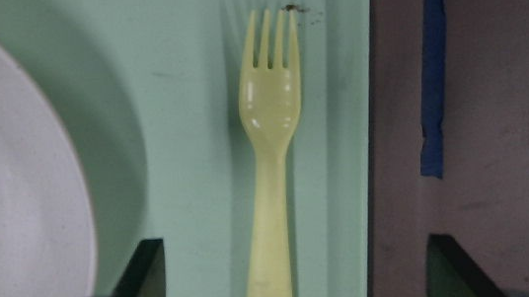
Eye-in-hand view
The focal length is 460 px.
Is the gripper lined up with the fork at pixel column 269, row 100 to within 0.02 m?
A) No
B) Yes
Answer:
A)
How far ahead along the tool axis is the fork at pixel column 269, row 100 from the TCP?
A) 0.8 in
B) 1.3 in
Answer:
B)
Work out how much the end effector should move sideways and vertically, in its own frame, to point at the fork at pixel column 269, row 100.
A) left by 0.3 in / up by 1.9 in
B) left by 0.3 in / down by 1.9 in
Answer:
A)
